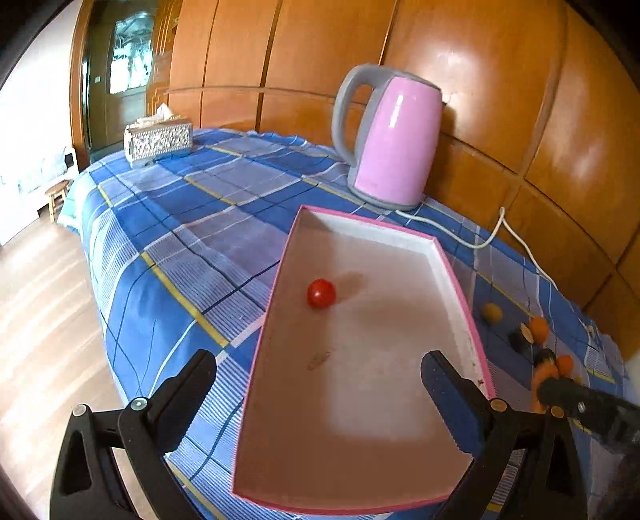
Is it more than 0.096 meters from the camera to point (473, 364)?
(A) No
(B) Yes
B
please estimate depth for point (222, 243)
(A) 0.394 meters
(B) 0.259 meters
B
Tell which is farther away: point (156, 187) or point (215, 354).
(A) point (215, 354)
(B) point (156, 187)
B
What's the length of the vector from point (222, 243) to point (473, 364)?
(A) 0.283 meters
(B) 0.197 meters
A
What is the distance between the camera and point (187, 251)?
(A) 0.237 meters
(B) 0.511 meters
A
